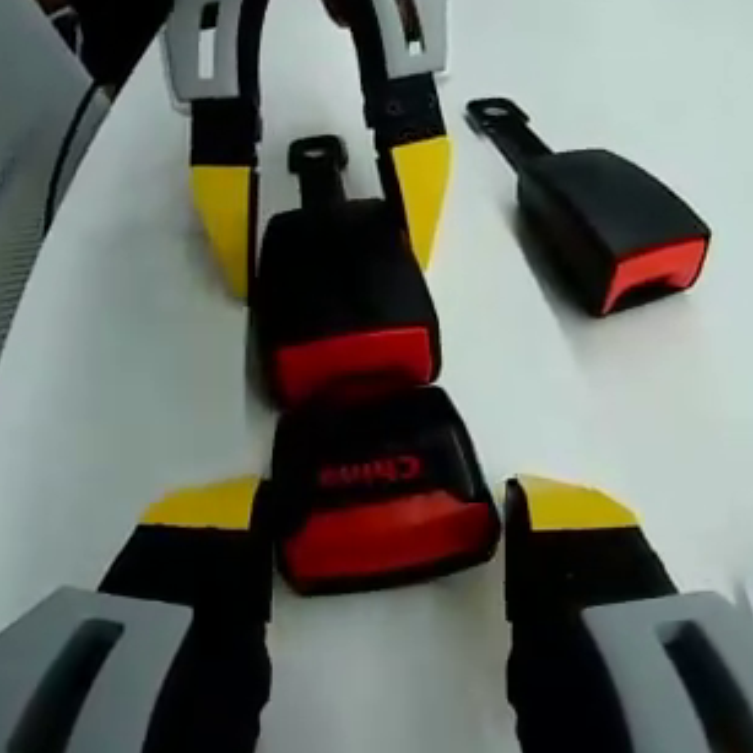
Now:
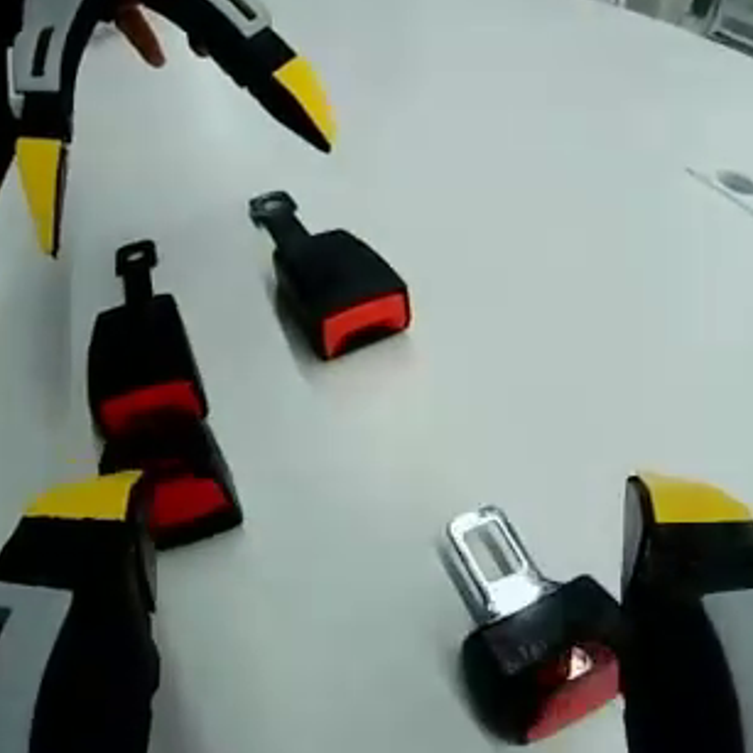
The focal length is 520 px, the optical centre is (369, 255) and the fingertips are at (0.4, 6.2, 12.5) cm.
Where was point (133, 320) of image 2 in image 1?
[321, 229]
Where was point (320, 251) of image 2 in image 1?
[584, 173]
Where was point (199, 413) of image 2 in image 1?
[429, 377]
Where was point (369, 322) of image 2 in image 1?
[659, 273]
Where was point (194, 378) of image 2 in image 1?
[429, 325]
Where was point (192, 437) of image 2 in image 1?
[435, 418]
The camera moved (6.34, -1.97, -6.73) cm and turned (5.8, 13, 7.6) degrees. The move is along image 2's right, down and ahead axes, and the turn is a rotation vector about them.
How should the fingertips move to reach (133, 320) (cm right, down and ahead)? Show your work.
Match in image 1: (321, 229)
Lens distortion: too large to triangulate
Depth by eye ≈ 23.6 cm
Right of the camera ≈ -11.6 cm
Down from the camera ≈ 3.2 cm
Offset = (right, down, depth) - fingertips = (-11.6, 3.2, 23.6) - (0.4, 6.2, 12.5) = (-12.0, -3.0, 11.1) cm
Would the fingertips close on that exact spot? no
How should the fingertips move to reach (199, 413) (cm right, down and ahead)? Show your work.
Match in image 1: (429, 377)
Lens distortion: too large to triangulate
Depth by eye ≈ 21.2 cm
Right of the camera ≈ -7.4 cm
Down from the camera ≈ 6.9 cm
Offset = (right, down, depth) - fingertips = (-7.4, 6.9, 21.2) - (0.4, 6.2, 12.5) = (-7.8, 0.7, 8.7) cm
Would the fingertips close on that exact spot? no
